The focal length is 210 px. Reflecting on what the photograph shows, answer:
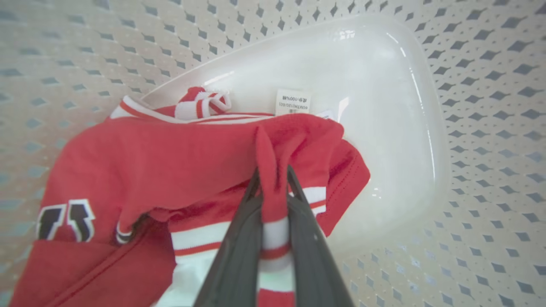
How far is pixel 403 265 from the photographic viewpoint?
0.14 metres

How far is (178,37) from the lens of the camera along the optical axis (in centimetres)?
14.5

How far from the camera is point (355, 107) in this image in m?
0.20

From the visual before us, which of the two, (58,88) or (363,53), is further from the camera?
(363,53)

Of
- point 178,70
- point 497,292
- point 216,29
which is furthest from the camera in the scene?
point 178,70

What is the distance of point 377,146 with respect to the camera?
20.6 cm

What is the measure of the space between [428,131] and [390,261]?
0.373 feet

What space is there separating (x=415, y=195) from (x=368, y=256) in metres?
0.07

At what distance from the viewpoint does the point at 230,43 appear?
0.575 ft

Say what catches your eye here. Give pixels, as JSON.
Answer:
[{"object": "clothing", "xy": [170, 158]}]

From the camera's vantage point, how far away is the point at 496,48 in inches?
4.37

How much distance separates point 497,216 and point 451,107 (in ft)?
0.27

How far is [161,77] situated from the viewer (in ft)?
0.56

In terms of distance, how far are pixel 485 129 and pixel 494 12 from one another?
0.231 feet

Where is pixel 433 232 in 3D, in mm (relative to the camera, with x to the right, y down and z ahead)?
(119, 52, 151)

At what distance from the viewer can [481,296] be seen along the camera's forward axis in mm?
106

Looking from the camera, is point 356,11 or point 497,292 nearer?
point 497,292

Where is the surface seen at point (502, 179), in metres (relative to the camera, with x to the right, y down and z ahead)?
(0.149, 0.011, 0.127)
